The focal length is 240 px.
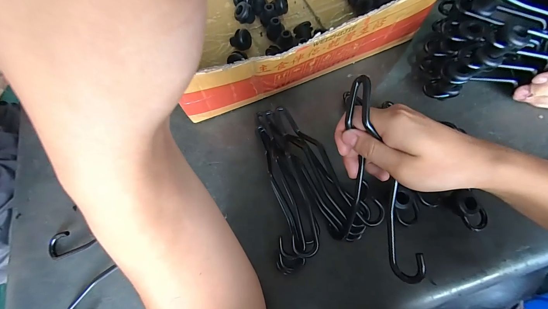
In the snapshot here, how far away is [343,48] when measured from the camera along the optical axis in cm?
35.3

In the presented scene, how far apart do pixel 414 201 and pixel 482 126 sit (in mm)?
181

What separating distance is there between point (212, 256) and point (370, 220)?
21.9 centimetres

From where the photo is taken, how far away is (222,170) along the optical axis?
14.27 inches

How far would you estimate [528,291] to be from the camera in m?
0.367

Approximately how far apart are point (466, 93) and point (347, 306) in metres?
0.374

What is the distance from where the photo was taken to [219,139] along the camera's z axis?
382 mm

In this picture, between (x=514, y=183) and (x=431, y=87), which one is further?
(x=431, y=87)

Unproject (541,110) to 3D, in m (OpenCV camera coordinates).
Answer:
(0.411, -0.068, 0.370)

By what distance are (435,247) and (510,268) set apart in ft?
0.293

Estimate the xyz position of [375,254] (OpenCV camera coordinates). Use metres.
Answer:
(0.130, 0.128, 0.309)

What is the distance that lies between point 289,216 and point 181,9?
27.5 cm

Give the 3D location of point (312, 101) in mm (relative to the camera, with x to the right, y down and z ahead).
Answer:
(63, -87, 398)

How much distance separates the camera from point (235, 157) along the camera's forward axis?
14.55 inches

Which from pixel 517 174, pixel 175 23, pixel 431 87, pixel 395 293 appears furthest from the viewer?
pixel 431 87

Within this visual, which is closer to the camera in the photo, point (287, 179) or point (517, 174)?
point (517, 174)

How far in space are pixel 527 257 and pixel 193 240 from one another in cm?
41.1

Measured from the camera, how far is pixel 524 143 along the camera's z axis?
35.6 cm

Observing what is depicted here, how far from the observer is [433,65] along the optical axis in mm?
384

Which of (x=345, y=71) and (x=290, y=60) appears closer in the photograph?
(x=290, y=60)

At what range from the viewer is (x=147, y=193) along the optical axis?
3.84 inches

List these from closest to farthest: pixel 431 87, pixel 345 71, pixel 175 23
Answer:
1. pixel 175 23
2. pixel 431 87
3. pixel 345 71

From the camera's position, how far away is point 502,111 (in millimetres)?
376
